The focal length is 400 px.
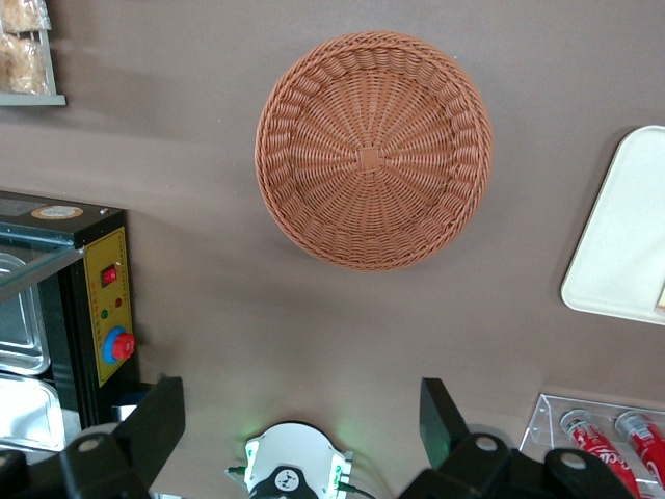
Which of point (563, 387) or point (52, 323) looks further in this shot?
point (563, 387)

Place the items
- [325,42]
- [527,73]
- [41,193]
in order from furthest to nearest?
[41,193] → [527,73] → [325,42]

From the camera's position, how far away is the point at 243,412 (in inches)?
29.08

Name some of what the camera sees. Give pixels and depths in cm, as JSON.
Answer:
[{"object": "basket", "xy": [373, 160], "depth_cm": 54.1}]

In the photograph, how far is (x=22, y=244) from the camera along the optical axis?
1.662 feet

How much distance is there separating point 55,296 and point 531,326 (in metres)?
0.678

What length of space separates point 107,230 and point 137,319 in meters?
0.187

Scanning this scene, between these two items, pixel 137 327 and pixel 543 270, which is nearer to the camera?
pixel 543 270

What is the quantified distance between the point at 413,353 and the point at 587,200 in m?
0.340

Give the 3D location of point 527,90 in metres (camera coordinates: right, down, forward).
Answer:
(0.241, -0.206, 0.502)

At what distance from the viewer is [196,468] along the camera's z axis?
31.62 inches

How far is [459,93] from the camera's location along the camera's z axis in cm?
46.5

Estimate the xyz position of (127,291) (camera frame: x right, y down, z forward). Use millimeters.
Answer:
(-333, 59, 642)

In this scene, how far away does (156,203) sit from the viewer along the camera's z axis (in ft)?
1.979

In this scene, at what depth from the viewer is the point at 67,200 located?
24.08 inches

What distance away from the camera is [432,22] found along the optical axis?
1.590ft

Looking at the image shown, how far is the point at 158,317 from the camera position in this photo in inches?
26.72

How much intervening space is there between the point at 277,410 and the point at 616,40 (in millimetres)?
736
